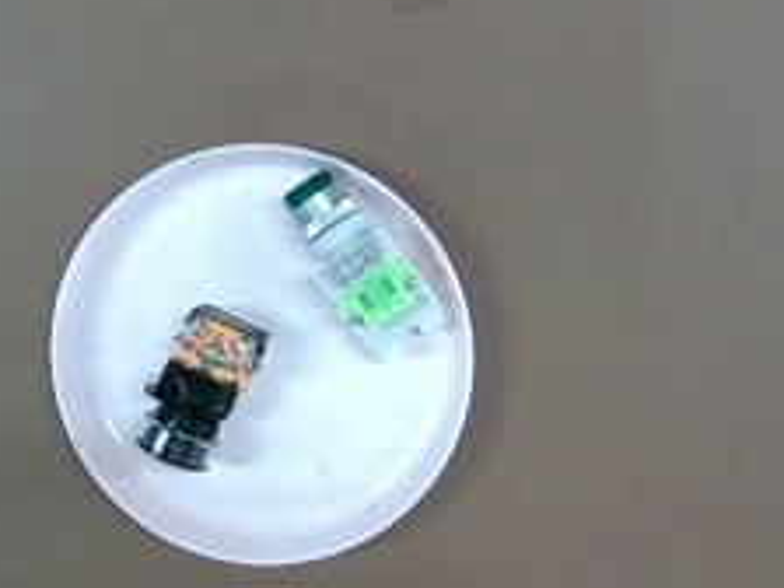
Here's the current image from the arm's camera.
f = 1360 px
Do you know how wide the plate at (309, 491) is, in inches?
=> 7.3 inches
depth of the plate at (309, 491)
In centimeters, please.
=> 61.0 centimeters
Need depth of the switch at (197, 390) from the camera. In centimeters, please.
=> 57.8 centimeters
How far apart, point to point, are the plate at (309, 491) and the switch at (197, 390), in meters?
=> 0.071 meters
